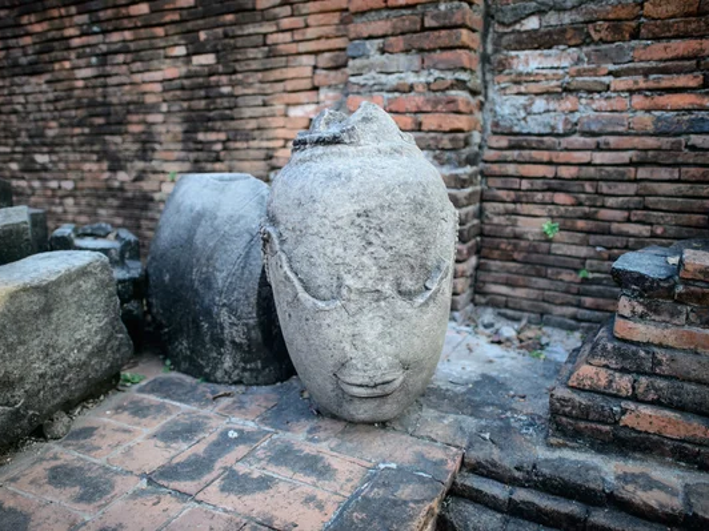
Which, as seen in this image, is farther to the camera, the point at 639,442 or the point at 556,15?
the point at 556,15

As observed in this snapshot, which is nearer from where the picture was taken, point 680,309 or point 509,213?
point 680,309

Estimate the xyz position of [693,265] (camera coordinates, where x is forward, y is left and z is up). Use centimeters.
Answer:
(206, -136, 0)

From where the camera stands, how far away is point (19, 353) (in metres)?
2.19

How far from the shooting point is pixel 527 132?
3.45 meters

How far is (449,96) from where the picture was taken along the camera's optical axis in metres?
3.22

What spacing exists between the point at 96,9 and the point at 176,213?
10.7ft

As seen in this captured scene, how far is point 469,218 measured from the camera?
350 cm

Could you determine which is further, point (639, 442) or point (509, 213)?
point (509, 213)

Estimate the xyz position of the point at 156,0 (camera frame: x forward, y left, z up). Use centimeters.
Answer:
(457, 180, 241)

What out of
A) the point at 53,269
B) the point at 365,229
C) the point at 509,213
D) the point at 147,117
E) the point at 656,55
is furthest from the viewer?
the point at 147,117

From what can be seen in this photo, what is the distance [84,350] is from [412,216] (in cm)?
176

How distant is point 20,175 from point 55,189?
0.62 metres

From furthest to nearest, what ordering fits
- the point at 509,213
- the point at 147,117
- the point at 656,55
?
the point at 147,117 > the point at 509,213 > the point at 656,55

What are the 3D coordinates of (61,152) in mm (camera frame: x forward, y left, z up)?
(5636, 3287, 1273)

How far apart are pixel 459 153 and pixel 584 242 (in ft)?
3.45

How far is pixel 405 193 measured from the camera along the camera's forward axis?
6.74ft

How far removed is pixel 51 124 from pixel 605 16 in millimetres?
5531

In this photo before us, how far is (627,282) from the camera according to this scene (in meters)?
2.19

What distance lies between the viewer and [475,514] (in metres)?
2.00

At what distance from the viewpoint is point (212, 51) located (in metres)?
4.45

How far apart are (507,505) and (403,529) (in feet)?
1.70

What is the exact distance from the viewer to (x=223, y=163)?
15.4ft
